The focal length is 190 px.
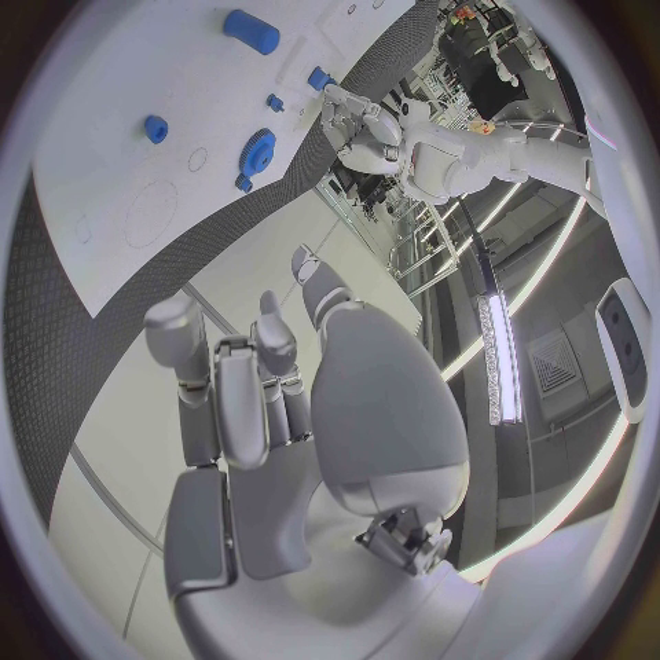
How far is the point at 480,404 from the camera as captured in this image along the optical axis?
1.757 m

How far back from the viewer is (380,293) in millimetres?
1394

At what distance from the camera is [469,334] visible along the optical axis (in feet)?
6.864

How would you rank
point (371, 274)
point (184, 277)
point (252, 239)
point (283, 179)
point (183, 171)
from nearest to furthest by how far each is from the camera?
point (183, 171) → point (184, 277) → point (283, 179) → point (252, 239) → point (371, 274)

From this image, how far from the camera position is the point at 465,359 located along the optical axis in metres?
1.315

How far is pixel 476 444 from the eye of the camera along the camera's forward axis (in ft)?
5.390

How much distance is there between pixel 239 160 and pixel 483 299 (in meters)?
0.806

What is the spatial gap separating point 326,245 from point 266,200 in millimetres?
1026

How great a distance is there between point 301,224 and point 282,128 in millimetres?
1148

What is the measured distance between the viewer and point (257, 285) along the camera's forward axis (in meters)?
1.190

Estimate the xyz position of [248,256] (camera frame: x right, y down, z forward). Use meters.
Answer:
(-0.489, -0.386, 1.115)

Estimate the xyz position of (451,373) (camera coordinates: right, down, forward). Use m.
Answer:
(1.123, 0.299, 1.398)

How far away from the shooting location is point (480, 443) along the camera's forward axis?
1597 millimetres

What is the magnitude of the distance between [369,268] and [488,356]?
102.1cm

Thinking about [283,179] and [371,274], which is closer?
[283,179]

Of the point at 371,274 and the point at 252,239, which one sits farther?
the point at 371,274

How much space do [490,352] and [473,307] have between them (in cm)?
223.8

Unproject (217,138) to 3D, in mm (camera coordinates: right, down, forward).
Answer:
(-114, -167, 141)

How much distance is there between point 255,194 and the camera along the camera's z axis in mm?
347

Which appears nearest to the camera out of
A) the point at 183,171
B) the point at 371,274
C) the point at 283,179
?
the point at 183,171

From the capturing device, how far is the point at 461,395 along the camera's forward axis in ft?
6.660

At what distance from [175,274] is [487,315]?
3.014 feet

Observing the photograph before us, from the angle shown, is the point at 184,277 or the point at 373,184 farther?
the point at 373,184
